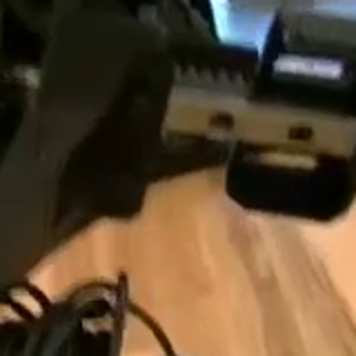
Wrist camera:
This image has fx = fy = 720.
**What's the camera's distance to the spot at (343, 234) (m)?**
0.579 metres

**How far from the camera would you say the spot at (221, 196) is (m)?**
0.654 metres

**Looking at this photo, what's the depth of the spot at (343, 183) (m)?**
0.218 metres

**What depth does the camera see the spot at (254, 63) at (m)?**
0.206 metres

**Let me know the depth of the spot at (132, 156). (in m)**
0.193 metres

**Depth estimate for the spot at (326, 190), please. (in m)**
0.222 metres

